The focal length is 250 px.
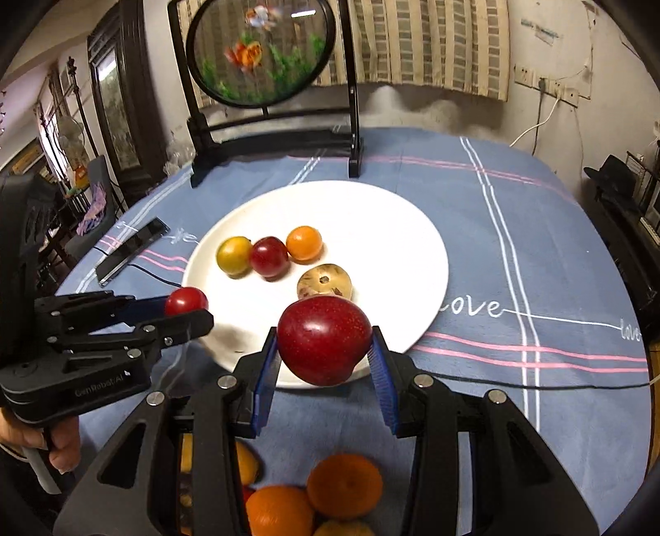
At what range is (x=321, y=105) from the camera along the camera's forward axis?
93.8 cm

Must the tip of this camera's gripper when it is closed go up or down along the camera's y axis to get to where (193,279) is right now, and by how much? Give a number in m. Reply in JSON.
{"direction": "up", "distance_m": 0.026}

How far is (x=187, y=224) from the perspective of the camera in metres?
0.36

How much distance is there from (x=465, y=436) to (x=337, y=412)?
0.312ft

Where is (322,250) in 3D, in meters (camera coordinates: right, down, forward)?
(-0.005, -0.020, 0.271)

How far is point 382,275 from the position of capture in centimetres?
23.7

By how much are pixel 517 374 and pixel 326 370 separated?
0.17 metres

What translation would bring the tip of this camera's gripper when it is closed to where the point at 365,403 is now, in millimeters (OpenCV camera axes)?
(26, 58, 32)

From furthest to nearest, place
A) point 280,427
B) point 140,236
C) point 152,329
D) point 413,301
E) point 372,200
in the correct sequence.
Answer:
point 140,236
point 372,200
point 413,301
point 280,427
point 152,329

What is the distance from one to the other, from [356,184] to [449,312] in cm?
18.8

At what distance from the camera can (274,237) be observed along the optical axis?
23.8 cm

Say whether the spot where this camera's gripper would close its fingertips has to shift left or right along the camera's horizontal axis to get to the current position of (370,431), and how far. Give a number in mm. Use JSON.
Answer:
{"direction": "right", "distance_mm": 29}

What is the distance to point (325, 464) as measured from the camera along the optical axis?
0.380 ft

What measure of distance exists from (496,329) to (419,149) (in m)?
0.38

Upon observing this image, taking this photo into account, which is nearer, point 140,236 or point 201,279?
point 201,279

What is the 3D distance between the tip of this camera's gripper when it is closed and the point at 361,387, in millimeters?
68

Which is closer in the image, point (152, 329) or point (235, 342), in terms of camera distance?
point (152, 329)

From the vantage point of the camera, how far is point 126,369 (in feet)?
0.23

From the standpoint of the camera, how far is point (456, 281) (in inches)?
8.67

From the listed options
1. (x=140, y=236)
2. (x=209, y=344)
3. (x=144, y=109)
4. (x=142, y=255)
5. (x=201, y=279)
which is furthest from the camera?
(x=144, y=109)

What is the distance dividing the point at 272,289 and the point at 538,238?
1.067 ft

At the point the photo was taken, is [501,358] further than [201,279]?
No

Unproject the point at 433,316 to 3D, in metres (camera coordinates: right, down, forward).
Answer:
(0.077, 0.034, 0.170)

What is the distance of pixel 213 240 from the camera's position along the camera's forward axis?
274mm

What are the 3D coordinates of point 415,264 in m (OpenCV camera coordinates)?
(0.083, -0.005, 0.228)

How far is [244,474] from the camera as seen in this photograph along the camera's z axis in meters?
0.12
